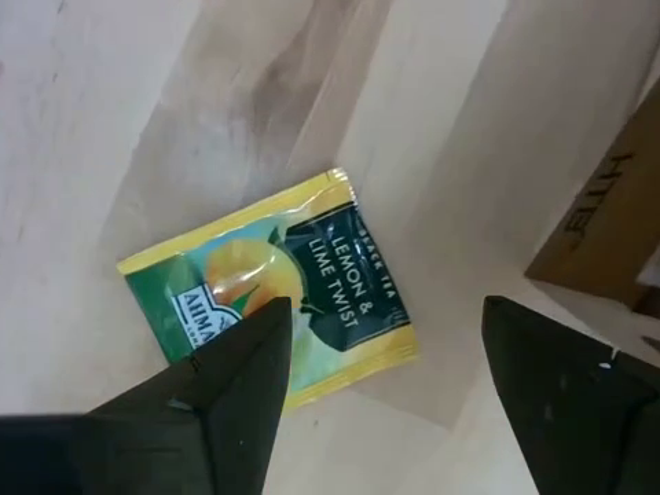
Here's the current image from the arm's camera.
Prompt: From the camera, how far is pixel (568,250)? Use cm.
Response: Approx. 13.4 cm

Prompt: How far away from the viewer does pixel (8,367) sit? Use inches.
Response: Approx. 5.6 in

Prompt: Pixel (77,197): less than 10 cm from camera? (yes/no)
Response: No

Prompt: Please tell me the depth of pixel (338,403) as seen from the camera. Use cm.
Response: Approx. 14.8 cm

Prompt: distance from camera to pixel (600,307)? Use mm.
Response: Approx. 116 mm

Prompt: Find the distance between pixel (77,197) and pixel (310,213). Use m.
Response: Approx. 0.071 m

